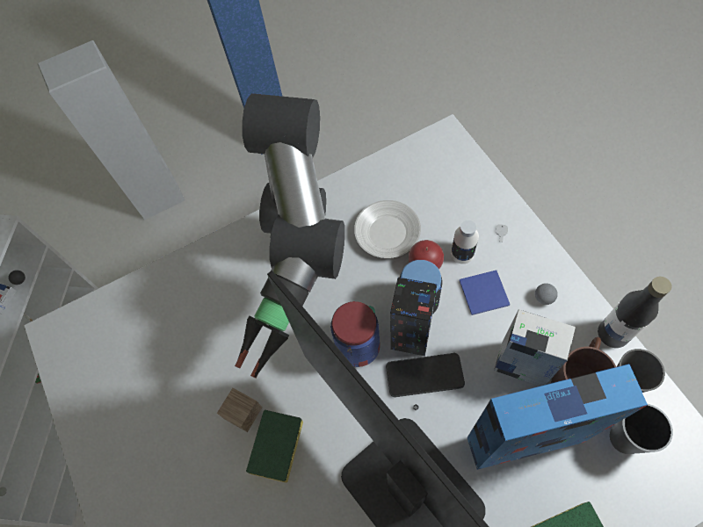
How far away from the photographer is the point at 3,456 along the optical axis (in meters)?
1.55

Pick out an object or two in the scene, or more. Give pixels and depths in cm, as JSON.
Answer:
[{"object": "block", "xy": [240, 409], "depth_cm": 107.7}, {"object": "plate", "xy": [387, 228], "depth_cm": 127.8}, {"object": "monitor", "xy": [390, 440], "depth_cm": 77.0}, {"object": "bottle", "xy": [465, 242], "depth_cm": 115.8}]

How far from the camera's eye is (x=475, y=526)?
24.39 inches

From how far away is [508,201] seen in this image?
1.29 metres

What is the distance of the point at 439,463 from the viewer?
1055 mm

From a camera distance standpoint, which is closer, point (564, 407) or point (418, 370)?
point (564, 407)

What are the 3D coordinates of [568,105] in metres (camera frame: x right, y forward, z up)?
(0.908, 2.486, 0.661)

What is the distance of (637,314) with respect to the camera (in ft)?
3.29

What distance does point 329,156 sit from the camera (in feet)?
8.04

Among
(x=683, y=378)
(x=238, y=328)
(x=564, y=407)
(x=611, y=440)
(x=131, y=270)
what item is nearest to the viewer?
(x=564, y=407)

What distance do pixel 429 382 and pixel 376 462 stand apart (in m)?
0.18

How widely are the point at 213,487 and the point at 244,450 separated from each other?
0.08 meters

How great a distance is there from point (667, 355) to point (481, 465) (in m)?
1.31

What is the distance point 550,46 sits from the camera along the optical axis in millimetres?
2634

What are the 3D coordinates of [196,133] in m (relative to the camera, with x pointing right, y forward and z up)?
(-0.667, 2.551, 0.558)

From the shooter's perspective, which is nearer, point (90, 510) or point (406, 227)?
point (90, 510)

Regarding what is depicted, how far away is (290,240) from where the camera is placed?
0.97 m

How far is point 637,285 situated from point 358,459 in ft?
4.85
